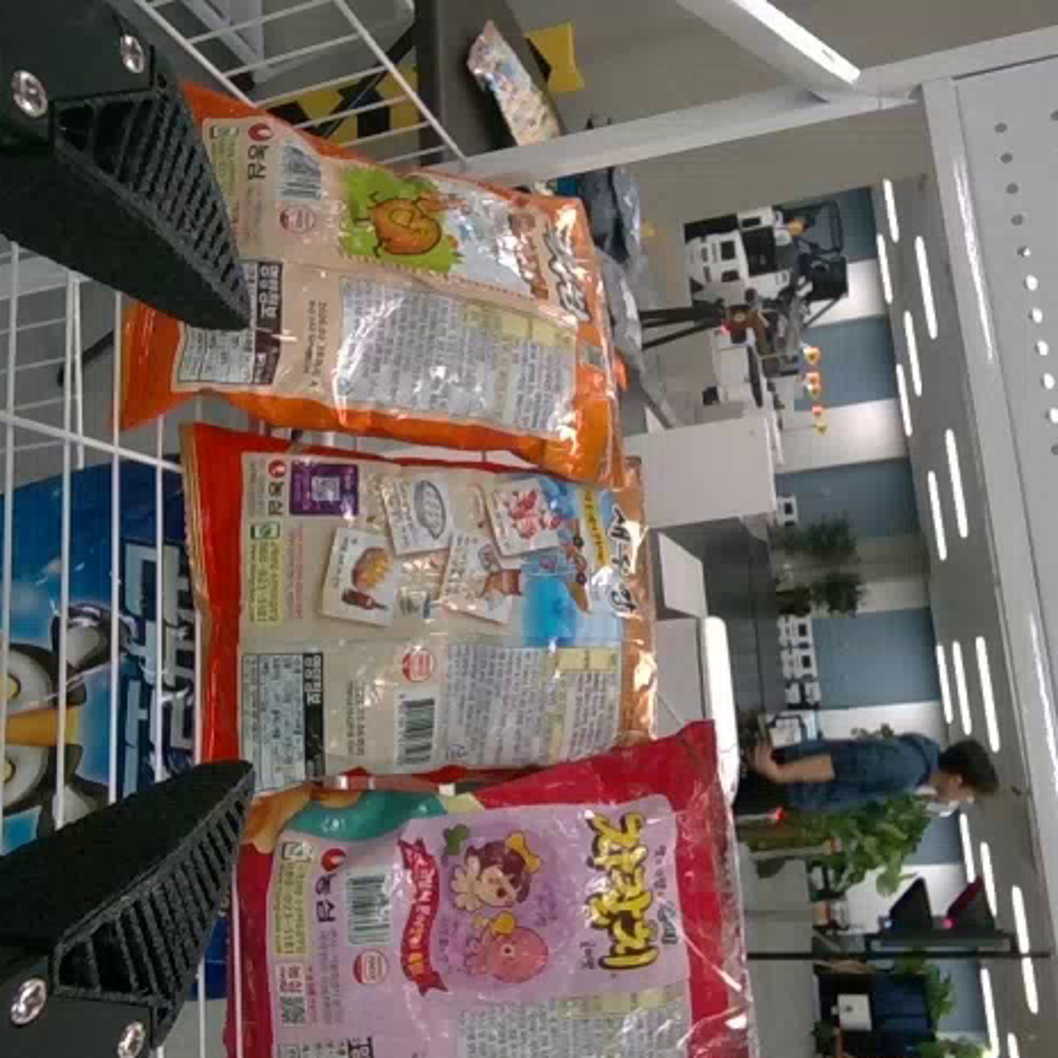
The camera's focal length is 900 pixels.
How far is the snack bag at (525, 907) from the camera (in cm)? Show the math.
Actual size ≈ 20.8 cm
Opposite edges: (240, 907), (738, 907)
Apparent size = 738 - 240 = 498 px
Distance from the camera = focal length * actual size / apparent size = 900 * 20.8 / 498 = 37.6 cm
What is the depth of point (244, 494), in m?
0.39
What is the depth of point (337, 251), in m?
0.39
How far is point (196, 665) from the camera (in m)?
0.39
